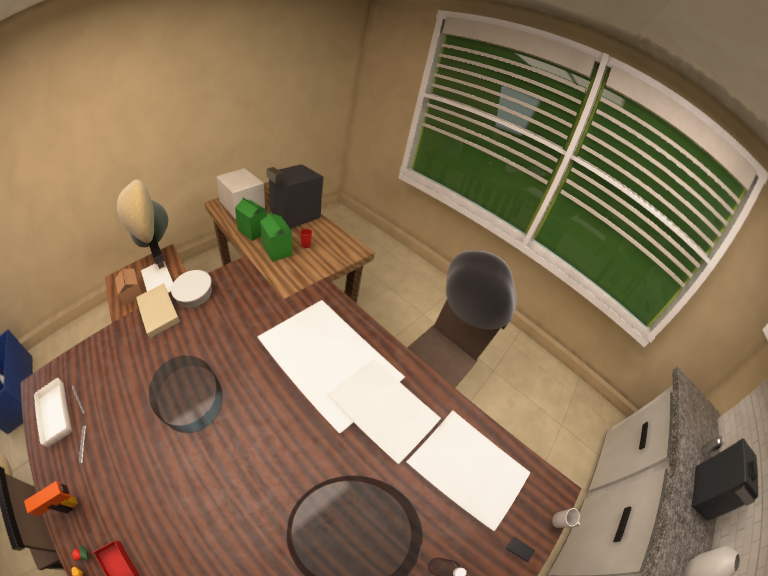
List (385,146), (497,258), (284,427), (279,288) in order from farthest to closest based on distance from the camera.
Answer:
(385,146) → (279,288) → (497,258) → (284,427)

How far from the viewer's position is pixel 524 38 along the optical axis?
1.309 metres

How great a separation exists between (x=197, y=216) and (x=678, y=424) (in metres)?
4.237

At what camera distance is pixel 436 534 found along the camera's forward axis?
73.1 centimetres

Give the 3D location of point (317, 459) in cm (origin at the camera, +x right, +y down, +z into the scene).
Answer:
(-23.3, 60.2, 87.6)

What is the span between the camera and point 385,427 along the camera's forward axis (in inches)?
39.21

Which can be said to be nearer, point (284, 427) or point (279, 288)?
point (284, 427)

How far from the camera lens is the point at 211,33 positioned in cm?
136.8

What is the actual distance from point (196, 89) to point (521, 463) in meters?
3.244

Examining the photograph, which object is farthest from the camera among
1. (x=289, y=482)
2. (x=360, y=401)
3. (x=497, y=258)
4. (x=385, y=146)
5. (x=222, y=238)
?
(x=385, y=146)

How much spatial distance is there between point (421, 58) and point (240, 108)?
68.98 inches

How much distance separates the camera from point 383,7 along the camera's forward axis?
201.8cm

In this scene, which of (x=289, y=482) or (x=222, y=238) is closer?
(x=289, y=482)

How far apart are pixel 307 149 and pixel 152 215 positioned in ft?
7.012

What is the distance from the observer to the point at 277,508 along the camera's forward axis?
0.716 metres

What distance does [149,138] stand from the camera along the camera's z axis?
1583 millimetres

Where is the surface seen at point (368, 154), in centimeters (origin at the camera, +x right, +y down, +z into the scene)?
(-18.2, -156.9, 315.5)

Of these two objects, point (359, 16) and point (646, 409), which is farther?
point (359, 16)

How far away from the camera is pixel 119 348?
93.7 cm

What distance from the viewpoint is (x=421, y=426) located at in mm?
1020

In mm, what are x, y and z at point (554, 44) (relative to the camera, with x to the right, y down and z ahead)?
(1139, -1626, 1202)

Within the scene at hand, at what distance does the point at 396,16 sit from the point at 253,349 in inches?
125.94

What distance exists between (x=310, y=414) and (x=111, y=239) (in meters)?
2.466
